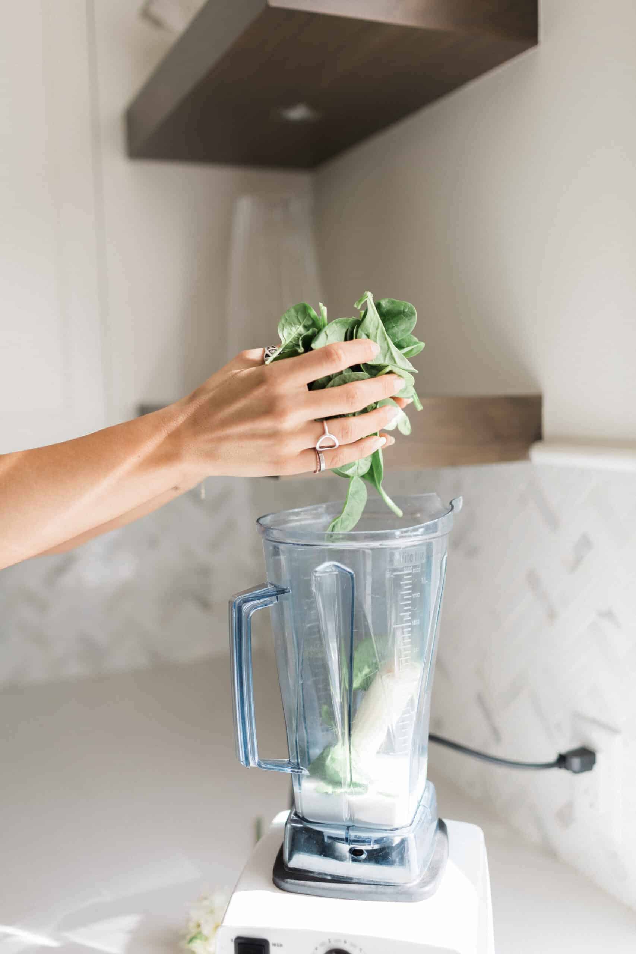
> Between the black power cord at (560, 761) and the blender handle at (245, 675), which is nearer the lens?
The blender handle.
> distance camera the handful of spinach at (388, 360)
[centimeters] Roughly is fine.
86 cm.
> Please identify which of the clear blender pitcher at (353, 692) and point (515, 237) is nearest the camera.
The clear blender pitcher at (353, 692).
> From the camera, how far is point (432, 230), in centimeters? Roughly is fine.
138 cm.
> Next, the distance between the clear blender pitcher at (353, 692) and the handful of spinach at (388, 360). [centimeters] Roughly is fine.
25 cm.
